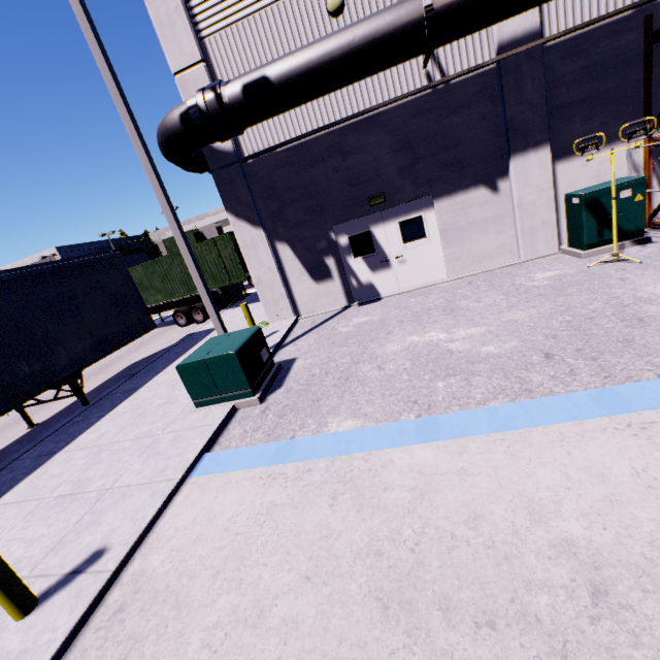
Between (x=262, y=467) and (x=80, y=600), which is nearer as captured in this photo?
(x=80, y=600)

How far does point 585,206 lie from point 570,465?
7.45 meters

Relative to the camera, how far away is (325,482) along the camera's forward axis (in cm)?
386

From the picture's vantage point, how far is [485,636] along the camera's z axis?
2164 millimetres

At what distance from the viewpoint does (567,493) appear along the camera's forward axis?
2.88 metres

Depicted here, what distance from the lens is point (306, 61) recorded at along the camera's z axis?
733cm

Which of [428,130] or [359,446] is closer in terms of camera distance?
[359,446]

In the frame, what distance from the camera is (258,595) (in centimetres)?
287

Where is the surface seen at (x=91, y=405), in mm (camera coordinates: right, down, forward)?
(-6375, 2024, 8812)

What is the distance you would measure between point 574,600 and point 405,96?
992cm

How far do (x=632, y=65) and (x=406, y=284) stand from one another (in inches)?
284

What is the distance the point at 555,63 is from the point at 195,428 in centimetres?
1150

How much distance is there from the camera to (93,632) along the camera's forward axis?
301 cm

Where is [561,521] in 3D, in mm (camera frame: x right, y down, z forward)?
(1880, 1553, 2680)

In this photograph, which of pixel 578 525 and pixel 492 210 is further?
pixel 492 210

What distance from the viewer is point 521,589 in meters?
2.34

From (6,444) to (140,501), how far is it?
757 cm

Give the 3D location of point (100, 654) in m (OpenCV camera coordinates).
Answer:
(-1.95, 2.76, 2.81)

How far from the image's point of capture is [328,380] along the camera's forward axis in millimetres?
6359

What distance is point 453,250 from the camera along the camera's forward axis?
9.80 metres

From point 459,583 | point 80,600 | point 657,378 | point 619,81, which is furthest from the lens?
point 619,81

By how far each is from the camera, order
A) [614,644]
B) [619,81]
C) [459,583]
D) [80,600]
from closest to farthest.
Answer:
[614,644], [459,583], [80,600], [619,81]

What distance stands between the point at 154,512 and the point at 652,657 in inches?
182
